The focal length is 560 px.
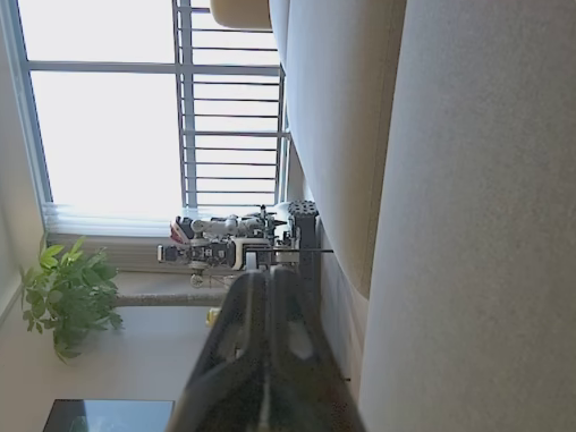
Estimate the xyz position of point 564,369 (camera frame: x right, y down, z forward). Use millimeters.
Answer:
(100, 56, 205)

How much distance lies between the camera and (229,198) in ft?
15.265

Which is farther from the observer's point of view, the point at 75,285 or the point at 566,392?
the point at 75,285

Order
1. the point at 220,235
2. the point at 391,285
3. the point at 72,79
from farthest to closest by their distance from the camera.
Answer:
the point at 72,79 → the point at 220,235 → the point at 391,285

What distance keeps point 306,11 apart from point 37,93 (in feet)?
11.700

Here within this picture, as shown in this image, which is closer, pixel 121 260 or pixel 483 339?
pixel 483 339

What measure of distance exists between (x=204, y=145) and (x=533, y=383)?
14.126 feet

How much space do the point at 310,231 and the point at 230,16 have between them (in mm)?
1270

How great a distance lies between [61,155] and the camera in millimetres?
4416

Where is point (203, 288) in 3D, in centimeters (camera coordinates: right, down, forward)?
(-60.1, 51.6, 391.2)

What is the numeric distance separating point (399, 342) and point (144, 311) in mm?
3861

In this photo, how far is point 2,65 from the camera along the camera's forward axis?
3.854 meters

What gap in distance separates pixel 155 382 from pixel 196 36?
241.1 centimetres

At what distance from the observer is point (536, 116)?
0.221 m

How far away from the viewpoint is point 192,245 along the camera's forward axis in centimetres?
332.8

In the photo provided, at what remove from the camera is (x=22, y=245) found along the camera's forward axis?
14.834 ft

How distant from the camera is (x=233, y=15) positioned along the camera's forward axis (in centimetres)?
292.2

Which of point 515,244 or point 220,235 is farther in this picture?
point 220,235

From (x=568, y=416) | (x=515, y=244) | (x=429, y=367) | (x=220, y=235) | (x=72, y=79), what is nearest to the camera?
(x=568, y=416)

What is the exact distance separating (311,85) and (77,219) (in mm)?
3894

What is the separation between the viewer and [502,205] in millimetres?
246

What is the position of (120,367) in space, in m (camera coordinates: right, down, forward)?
(-1.086, 0.986, 3.530)

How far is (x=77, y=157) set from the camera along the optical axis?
174.46 inches
